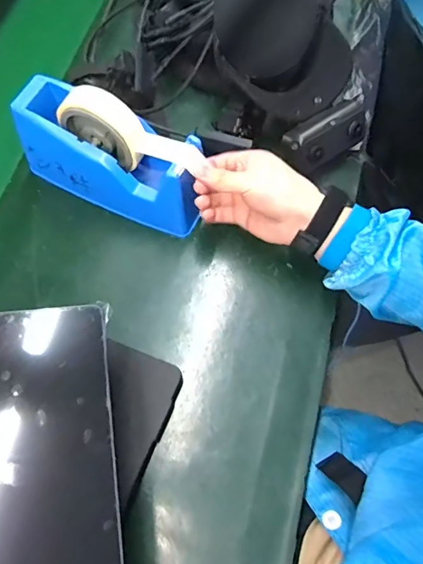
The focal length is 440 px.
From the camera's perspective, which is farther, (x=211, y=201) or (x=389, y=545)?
(x=211, y=201)

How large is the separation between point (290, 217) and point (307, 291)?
0.09 m

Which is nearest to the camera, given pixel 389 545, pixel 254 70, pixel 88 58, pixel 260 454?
pixel 389 545

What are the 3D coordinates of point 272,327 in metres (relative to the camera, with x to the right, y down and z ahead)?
(0.063, 0.047, 0.453)

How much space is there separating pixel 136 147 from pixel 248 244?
0.499 ft

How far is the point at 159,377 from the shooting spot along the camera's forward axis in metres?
0.41

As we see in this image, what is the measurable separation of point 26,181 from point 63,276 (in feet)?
0.43

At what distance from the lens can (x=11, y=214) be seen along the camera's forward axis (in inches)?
19.57

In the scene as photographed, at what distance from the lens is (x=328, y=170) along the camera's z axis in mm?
523

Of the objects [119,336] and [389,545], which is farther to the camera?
[119,336]

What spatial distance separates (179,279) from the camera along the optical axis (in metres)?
0.48

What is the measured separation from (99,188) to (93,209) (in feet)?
0.12

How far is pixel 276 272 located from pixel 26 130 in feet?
0.97

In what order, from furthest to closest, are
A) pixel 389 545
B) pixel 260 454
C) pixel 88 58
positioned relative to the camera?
pixel 88 58, pixel 260 454, pixel 389 545

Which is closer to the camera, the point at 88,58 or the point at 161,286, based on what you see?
the point at 161,286

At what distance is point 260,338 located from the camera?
451mm

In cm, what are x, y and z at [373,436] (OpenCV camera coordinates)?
(19.1, 18.2, 51.0)

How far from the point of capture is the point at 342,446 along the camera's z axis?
0.52m

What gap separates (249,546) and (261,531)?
16 millimetres

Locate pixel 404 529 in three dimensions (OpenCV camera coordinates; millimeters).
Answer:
(141, 181, 314)

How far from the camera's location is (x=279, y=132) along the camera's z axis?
0.49 m

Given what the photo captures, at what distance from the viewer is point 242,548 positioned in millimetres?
371

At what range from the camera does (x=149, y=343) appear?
453mm
